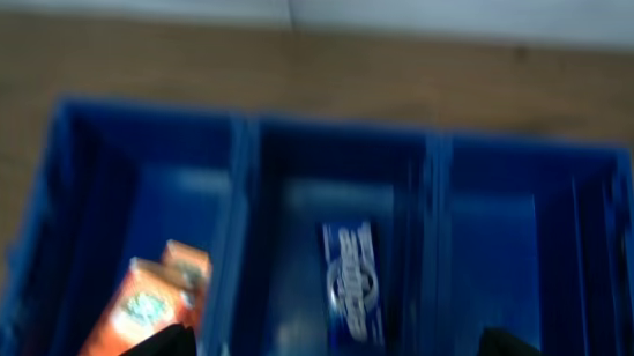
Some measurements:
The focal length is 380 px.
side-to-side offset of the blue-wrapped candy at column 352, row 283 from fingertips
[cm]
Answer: 0.5 centimetres right
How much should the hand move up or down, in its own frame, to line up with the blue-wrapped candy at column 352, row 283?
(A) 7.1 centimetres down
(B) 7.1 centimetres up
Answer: (A)
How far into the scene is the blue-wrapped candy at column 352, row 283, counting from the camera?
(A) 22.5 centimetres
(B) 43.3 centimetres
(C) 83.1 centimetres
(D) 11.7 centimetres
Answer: (A)
